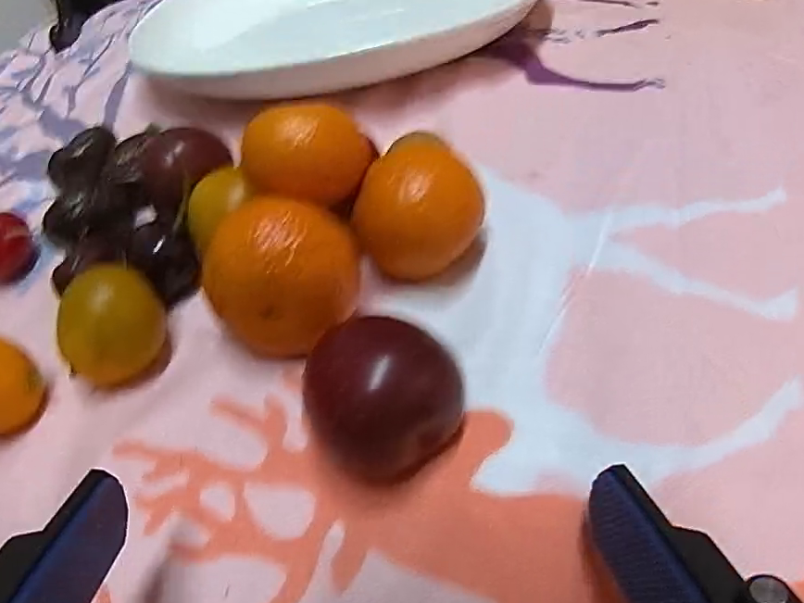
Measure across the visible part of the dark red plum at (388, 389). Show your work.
True size ≈ 3.6 cm
Endpoints: (320, 444), (444, 346)
Apparent size = √((444 − 320)² + (444 − 346)²) = 158 px
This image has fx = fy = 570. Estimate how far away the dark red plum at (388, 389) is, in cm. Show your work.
Distance from the camera = focal length × true size / apparent size = 570 × 3.6 / 158 = 13.0 cm
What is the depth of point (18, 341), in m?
0.20
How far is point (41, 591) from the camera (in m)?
0.07
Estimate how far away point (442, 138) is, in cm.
22.5
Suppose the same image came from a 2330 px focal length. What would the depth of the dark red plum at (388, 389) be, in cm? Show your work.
Distance from the camera = focal length × true size / apparent size = 2330 × 3.6 / 158 = 53.1 cm
